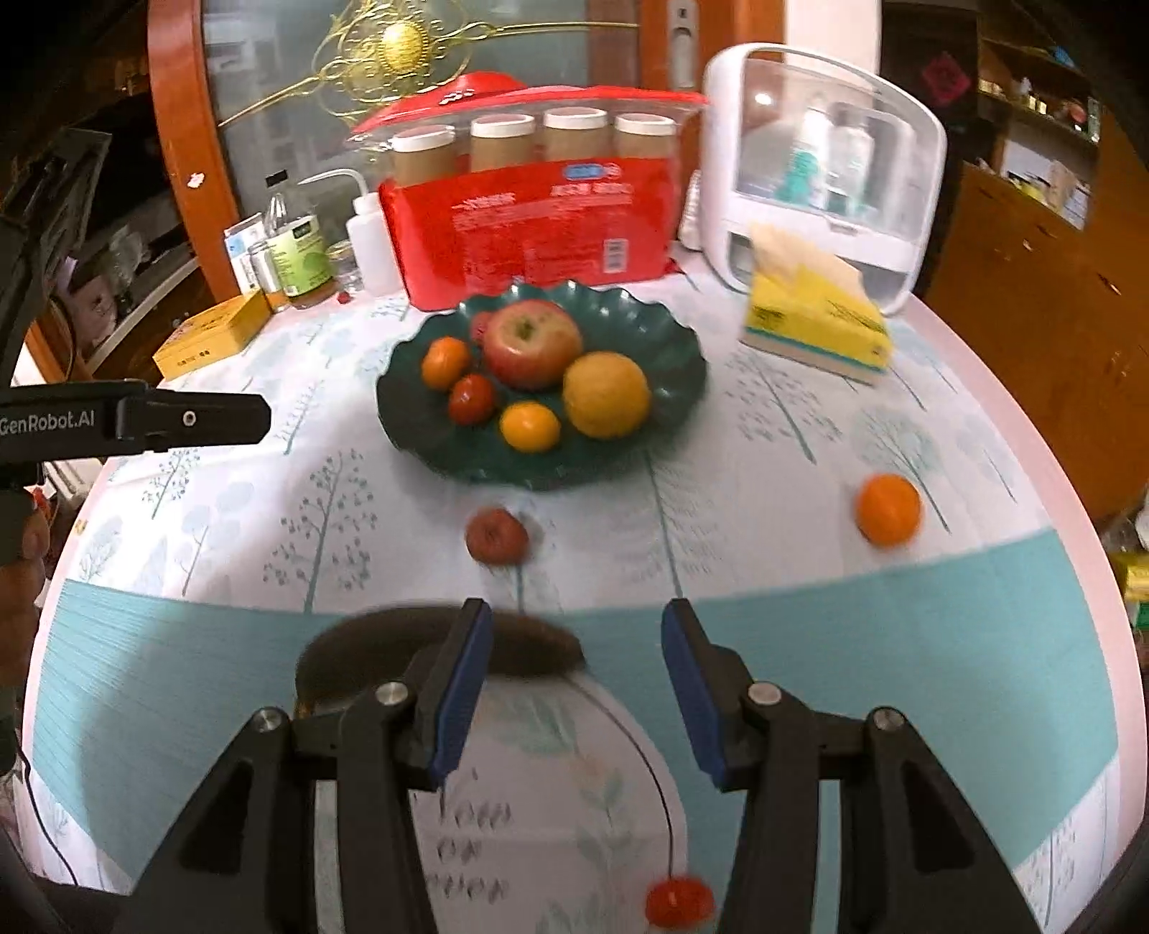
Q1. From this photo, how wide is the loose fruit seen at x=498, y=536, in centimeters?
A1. 3.4 centimeters.

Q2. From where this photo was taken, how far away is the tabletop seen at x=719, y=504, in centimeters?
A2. 24.8 centimeters.

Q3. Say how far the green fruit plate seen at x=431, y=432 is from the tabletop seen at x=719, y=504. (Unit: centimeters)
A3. 18.9 centimeters.

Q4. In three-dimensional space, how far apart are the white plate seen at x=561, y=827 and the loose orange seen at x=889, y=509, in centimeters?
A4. 23.4 centimeters.

